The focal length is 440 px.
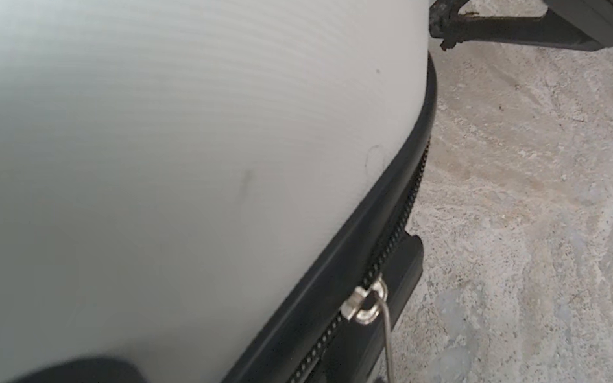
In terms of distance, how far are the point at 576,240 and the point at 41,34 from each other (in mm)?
244

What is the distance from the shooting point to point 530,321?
201 mm

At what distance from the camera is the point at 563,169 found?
0.789 ft

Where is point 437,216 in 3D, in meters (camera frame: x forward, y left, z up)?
(0.239, -0.075, -0.014)

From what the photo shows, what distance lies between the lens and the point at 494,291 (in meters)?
0.213

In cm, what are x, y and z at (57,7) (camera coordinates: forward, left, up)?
(5.1, 2.6, 1.9)

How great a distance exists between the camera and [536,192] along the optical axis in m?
0.236

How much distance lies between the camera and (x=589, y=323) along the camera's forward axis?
0.196 meters

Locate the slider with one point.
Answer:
(363, 304)

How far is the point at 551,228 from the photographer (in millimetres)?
223

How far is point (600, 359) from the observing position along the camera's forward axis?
7.35 inches

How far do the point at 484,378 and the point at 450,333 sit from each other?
2.4 centimetres

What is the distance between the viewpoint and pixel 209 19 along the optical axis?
0.060 metres
